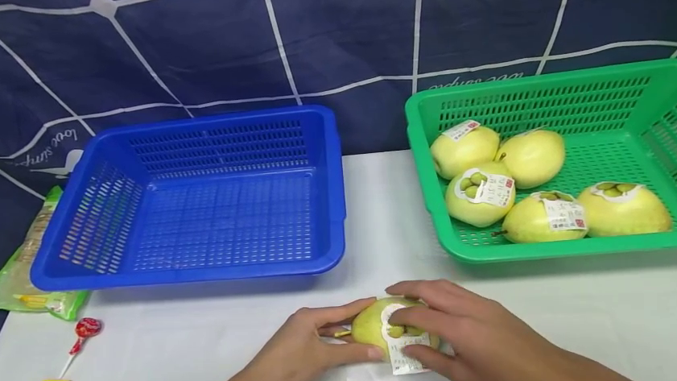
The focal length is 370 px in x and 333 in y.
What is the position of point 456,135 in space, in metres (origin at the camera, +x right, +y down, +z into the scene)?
(0.147, -0.075, 0.485)

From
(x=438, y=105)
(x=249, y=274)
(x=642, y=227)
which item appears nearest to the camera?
(x=249, y=274)

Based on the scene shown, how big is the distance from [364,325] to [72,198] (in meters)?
0.39

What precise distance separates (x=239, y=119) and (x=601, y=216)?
453mm

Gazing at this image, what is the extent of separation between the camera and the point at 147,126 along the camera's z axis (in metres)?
0.52

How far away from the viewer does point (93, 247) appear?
1.479ft

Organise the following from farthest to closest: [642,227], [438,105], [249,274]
[438,105] → [642,227] → [249,274]

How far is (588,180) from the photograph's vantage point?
512mm

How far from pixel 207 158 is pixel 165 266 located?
190mm

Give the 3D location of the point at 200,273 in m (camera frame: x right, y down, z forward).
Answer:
(-0.137, 0.091, 0.353)

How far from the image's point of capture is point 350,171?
1.881 feet

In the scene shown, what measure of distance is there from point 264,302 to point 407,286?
0.20m

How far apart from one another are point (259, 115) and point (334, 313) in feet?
1.03

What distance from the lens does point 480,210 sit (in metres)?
0.44

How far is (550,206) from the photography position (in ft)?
1.31

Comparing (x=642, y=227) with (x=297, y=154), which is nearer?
(x=642, y=227)

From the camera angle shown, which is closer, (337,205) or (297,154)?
(337,205)

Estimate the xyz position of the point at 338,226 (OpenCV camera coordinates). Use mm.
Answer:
(0, 42, 384)

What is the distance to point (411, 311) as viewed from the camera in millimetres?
307

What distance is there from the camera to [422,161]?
427mm

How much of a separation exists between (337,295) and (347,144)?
0.25 m

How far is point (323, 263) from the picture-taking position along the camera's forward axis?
35.2cm

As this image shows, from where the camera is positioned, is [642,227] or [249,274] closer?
[249,274]
